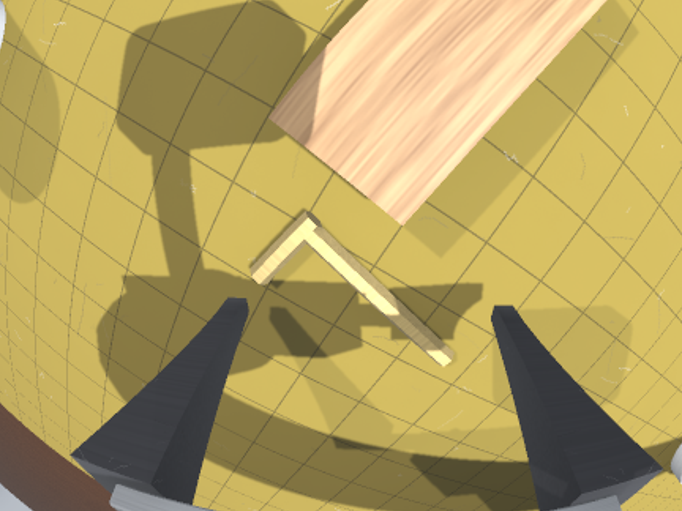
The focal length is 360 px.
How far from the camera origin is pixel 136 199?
0.127m

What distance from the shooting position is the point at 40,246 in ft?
0.458

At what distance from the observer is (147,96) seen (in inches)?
4.44

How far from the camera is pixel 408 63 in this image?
8.0 centimetres

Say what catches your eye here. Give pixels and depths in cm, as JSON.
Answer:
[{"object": "hex key", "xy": [351, 273], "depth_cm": 12.1}, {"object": "block", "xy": [455, 40], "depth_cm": 7.7}]

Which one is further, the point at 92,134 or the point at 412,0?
the point at 92,134

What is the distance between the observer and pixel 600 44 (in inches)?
3.56

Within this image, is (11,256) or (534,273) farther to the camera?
(11,256)

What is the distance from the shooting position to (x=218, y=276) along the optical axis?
0.135m

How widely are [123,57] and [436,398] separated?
0.624 feet

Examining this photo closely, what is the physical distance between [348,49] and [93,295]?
152 millimetres

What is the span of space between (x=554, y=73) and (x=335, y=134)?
80 mm

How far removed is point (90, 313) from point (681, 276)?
28.5 cm

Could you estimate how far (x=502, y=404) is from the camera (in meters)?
0.146

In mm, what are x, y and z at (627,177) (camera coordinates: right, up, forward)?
(109, 31, 106)

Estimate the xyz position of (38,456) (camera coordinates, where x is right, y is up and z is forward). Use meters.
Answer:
(-2.014, -1.274, 1.531)

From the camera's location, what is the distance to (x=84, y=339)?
15.6 centimetres
